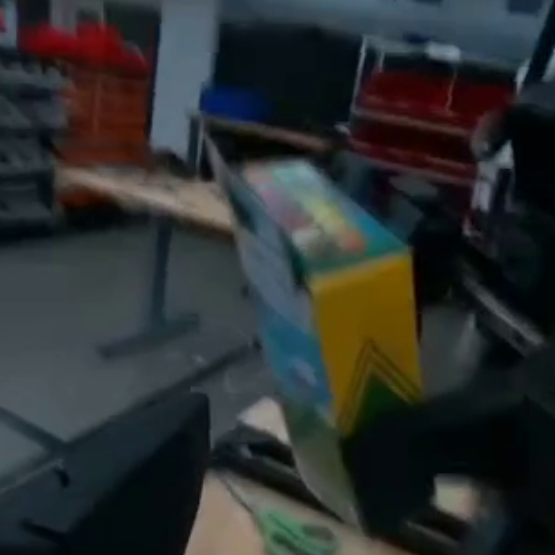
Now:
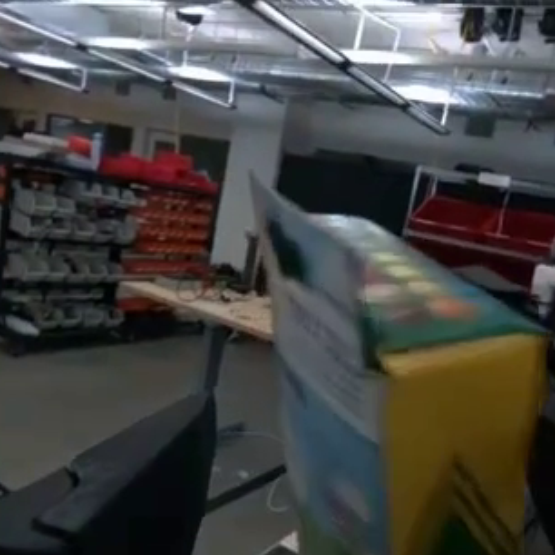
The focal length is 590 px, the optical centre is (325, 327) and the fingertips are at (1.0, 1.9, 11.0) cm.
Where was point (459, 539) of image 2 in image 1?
[379, 392]
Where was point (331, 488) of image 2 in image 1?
[291, 366]
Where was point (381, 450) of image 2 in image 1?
[317, 342]
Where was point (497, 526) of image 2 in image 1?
[404, 380]
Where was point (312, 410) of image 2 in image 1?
[271, 318]
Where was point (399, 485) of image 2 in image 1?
[333, 363]
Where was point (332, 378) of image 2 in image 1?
[279, 296]
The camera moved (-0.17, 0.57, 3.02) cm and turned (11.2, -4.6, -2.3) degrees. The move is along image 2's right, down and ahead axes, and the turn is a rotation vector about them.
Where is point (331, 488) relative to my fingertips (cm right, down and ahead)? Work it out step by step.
Match in image 1: (291, 366)
Lens distortion: small
With the camera's turn undone = (291, 366) rotated by (-11.2, 4.6, 2.3) degrees = (334, 484)
Disparity in y = 484 - 488 = -4 px, too small to triangulate
Depth by eye ≈ 10.7 cm
Right of the camera = (x - centre x) · depth / focal length = (331 - 325) · 10.7 / 590 = 0.1 cm
Down from the camera = (y - centre y) · depth / focal length = (488 - 327) · 10.7 / 590 = 2.9 cm
From the fingertips = (right, down, depth) - fingertips = (0.1, 2.9, 10.7) - (1.0, 1.9, 11.0) = (-0.9, 1.0, -0.3) cm
Would the fingertips close on that exact spot? yes
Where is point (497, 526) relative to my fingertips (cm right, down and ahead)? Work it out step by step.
Match in image 1: (404, 380)
Lens distortion: small
With the camera's turn undone = (404, 380) rotated by (-11.2, 4.6, 2.3) degrees = (452, 506)
Disparity in x = 452 - 497 = -45 px
Pixels from centre = 452 - 325 = 127 px
Depth = (focal length · move right - pixels from centre · move ahead) / disparity = (590 · (-0.17) - 127 · 3.02) / (-45) = (-100.3 - 383.54) / (-45) = -483.84 / (-45) = 10.8 cm
Right of the camera = (x - centre x) · depth / focal length = (497 - 325) · 10.8 / 590 = 3.1 cm
Down from the camera = (y - centre y) · depth / focal length = (526 - 327) · 10.8 / 590 = 3.6 cm
From the fingertips = (right, down, depth) - fingertips = (3.1, 3.6, 10.8) - (1.0, 1.9, 11.0) = (2.1, 1.7, -0.2) cm
Would the fingertips close on that exact spot? maybe
